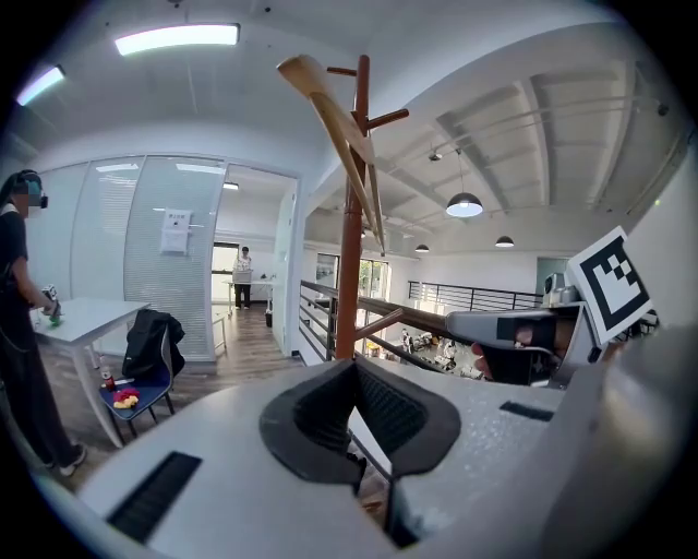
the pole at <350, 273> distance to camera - 0.26m
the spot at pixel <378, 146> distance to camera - 1.11m
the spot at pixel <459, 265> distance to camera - 5.26m
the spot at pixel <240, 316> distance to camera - 3.38m
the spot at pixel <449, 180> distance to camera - 3.28m
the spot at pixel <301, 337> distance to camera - 2.28m
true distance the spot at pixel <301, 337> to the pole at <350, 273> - 2.33m
